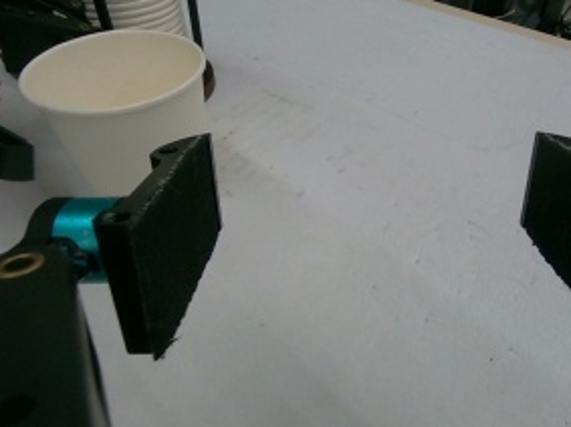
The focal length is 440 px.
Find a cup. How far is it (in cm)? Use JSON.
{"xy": [116, 95], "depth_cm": 22.2}
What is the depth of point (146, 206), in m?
0.074
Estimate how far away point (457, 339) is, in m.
0.195
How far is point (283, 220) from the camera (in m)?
0.246
